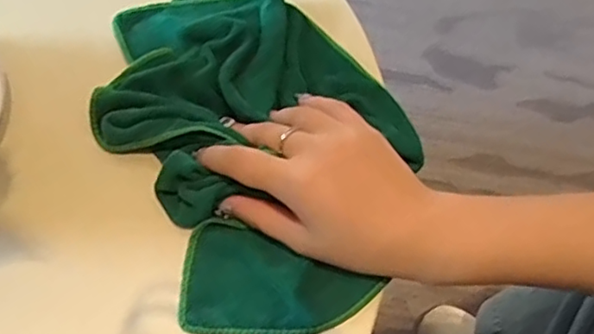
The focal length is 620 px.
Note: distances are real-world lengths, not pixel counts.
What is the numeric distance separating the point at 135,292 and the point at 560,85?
2.835 feet

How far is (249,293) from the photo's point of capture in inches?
13.63

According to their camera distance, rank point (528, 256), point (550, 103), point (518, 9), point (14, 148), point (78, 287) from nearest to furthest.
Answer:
point (528, 256), point (78, 287), point (14, 148), point (550, 103), point (518, 9)

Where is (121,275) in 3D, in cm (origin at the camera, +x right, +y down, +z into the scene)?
(-10.0, 6.2, 35.6)

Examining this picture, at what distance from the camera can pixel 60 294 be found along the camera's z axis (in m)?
0.350

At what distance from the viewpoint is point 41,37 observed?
691 millimetres

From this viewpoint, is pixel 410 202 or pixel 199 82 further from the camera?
pixel 199 82

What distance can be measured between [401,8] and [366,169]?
90.1 cm

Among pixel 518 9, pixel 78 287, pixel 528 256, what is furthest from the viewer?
pixel 518 9

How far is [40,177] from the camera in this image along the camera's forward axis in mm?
395

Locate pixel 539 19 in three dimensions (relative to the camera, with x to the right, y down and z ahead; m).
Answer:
(0.436, -0.266, 1.095)

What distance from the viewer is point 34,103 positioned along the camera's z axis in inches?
16.83

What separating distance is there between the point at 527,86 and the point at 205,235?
81.1 cm

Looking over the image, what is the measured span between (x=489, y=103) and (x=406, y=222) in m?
0.703

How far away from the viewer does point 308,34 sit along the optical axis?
0.455 meters

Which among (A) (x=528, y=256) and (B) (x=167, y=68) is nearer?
(A) (x=528, y=256)

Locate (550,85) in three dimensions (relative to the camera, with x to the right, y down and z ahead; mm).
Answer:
(420, -136, 1009)

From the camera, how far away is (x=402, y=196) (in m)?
0.341

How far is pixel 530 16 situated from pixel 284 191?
91.9 cm

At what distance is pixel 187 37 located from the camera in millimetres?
445

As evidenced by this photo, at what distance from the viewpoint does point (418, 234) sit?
333 millimetres

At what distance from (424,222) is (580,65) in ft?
2.783

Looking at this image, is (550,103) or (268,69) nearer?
(268,69)
